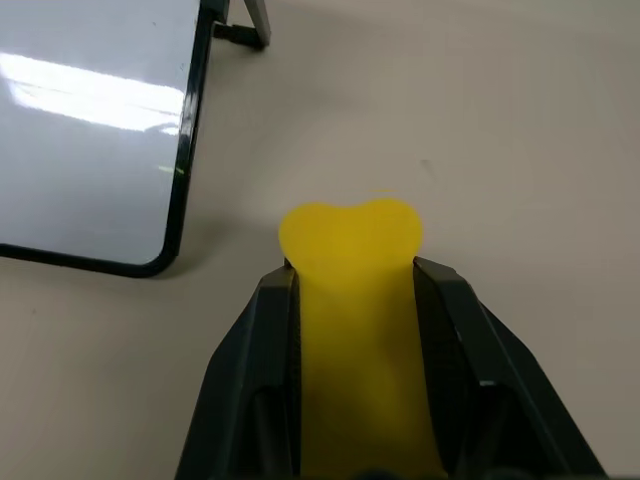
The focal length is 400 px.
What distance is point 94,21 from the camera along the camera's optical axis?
0.308 feet

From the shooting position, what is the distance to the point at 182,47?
9.5 cm

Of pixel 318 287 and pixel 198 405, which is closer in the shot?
pixel 198 405

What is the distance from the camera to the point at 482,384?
61 millimetres

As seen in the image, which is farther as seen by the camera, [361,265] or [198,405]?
[361,265]

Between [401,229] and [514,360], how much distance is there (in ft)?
0.139

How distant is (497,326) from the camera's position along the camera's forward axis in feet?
0.228

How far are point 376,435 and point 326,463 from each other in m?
0.011

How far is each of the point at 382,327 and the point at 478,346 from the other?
27mm

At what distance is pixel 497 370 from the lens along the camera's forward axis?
6.2cm

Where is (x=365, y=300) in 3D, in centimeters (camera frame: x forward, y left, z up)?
(9.1, -1.0, -1.4)

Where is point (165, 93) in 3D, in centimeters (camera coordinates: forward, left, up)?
(9.6, 3.8, 3.6)

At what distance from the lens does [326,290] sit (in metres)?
0.091

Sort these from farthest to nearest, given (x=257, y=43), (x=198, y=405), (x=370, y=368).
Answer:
(x=257, y=43), (x=370, y=368), (x=198, y=405)

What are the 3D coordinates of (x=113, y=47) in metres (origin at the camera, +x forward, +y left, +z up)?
(0.095, 0.050, 0.047)

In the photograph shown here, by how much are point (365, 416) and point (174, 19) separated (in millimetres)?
101

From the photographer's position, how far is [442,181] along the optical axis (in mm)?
131

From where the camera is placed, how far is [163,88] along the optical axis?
3.77 inches

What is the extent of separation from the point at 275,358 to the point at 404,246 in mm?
46

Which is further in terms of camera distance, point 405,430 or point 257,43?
point 257,43

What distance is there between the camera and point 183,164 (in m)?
0.097

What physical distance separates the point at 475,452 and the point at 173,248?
0.256ft

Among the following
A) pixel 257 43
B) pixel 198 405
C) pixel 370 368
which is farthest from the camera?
pixel 257 43
